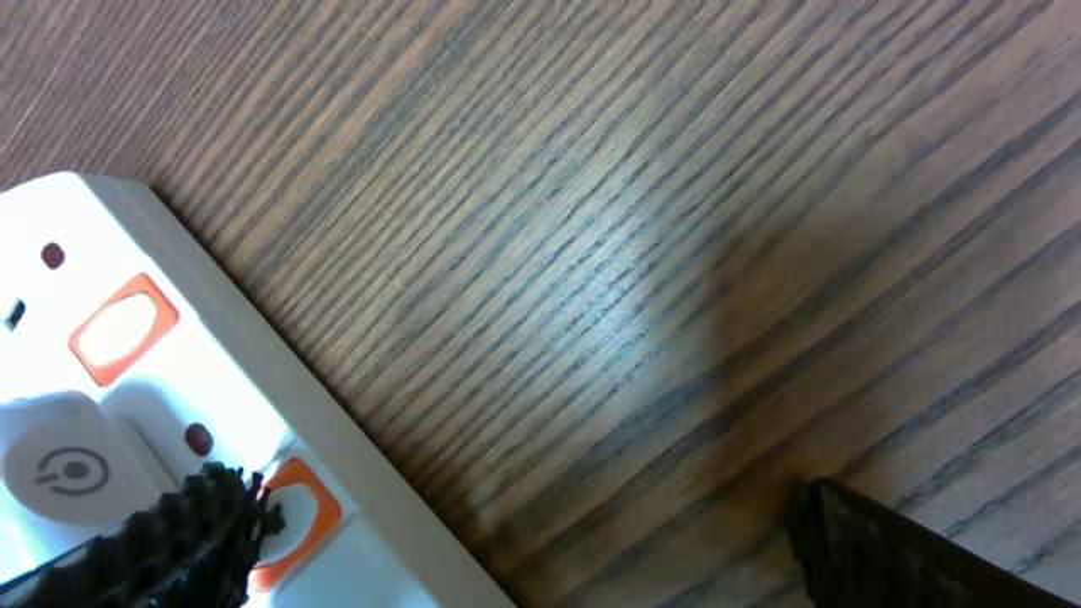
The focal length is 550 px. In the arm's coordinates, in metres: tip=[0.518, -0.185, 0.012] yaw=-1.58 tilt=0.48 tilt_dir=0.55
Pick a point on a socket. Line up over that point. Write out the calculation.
Socket: pixel (68, 254)
Where the gripper would land: (560, 466)
Offset right in the picture ≈ -0.107 m
Offset up in the picture ≈ 0.044 m
Picture right, in the arm's axes = (cos(yaw), sin(yaw)) = (cos(-1.58), sin(-1.58)) = (-0.009, -1.000)
Picture up, in the arm's axes = (-sin(yaw), cos(yaw)) = (1.000, -0.009)
Move = offset right * picture right + offset up * picture up = -0.107 * (-0.009, -1.000) + 0.044 * (1.000, -0.009) = (0.045, 0.107) m
Target = tip + move = (0.518, -0.185) + (0.045, 0.107) = (0.563, -0.078) m
Distance to move = sqrt(0.045^2 + 0.107^2) = 0.116 m
Already lined up (within 0.02 m)? 0.116 >= 0.02, so no
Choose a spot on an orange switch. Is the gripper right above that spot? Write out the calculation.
Orange switch: pixel (291, 504)
Where the gripper would land: (560, 466)
Offset right in the picture ≈ -0.049 m
Offset up in the picture ≈ -0.006 m
Picture right, in the arm's axes = (cos(yaw), sin(yaw)) = (cos(-1.58), sin(-1.58)) = (-0.009, -1.000)
Picture up, in the arm's axes = (-sin(yaw), cos(yaw)) = (1.000, -0.009)
Move = offset right * picture right + offset up * picture up = -0.049 * (-0.009, -1.000) + (-0.006) * (1.000, -0.009) = (-0.006, 0.049) m
Target = tip + move = (0.518, -0.185) + (-0.006, 0.049) = (0.512, -0.136) m
Distance to move = sqrt((-0.006)^2 + 0.049^2) = 0.049 m
Lined up (within 0.02 m)? 0.049 >= 0.02, so no
